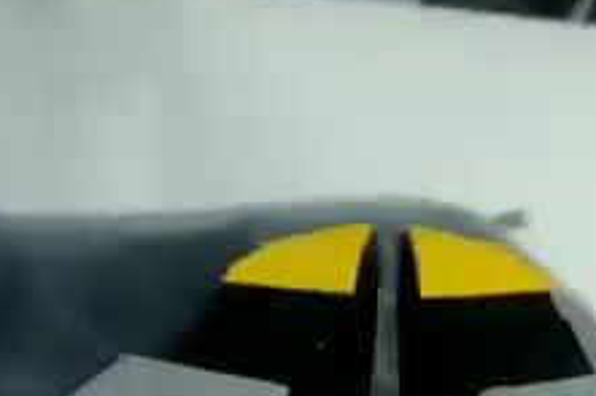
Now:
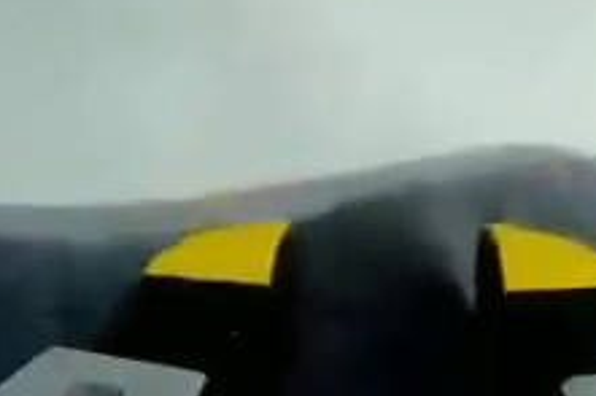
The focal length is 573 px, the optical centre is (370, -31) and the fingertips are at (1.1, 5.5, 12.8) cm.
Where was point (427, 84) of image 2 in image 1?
[373, 151]
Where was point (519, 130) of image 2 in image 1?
[437, 190]
